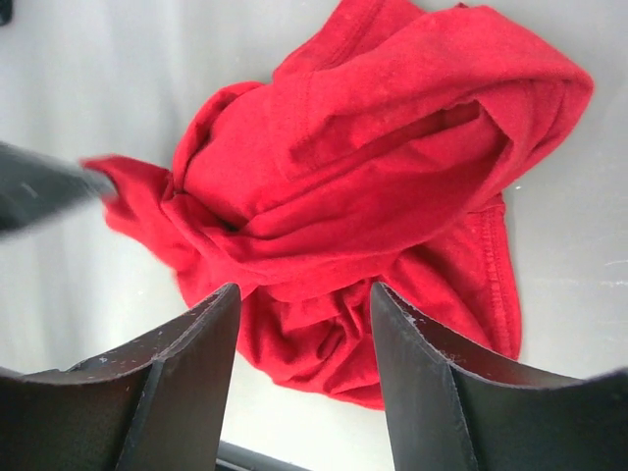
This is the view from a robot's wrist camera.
Which lies at the greater depth: the surface at 454,400 or the surface at 190,141?
=> The surface at 190,141.
the red t-shirt at 384,147 further from lens than the surface at 396,401
Write 1 for yes and 0 for no.
=> 1
Tell me the distance between the camera and the surface at 159,110. Use cm.
=> About 35.9 centimetres.
For the surface at 108,225 and the surface at 261,215, how much farther from the camera is the first in cm?
=> About 6.7 centimetres.
Find the real distance, not the image one, between the red t-shirt at 384,147 and the surface at 190,141. Use cm.
=> About 15.6 centimetres.
The surface at 290,194: more than 10 centimetres from the lens or not? Write 1 for yes and 0 for no.
=> 1
